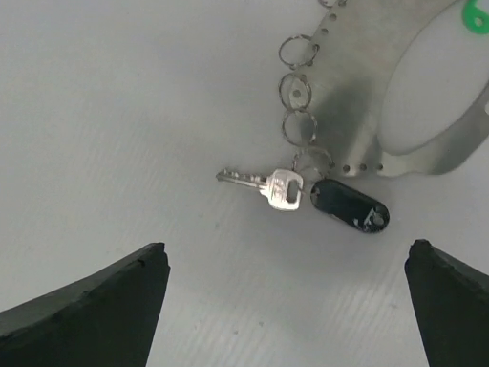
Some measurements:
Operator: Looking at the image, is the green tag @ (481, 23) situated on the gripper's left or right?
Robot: right
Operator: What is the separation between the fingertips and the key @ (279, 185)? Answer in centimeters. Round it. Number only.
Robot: 10
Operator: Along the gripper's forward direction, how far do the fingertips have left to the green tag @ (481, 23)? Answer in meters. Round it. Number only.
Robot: 0.15
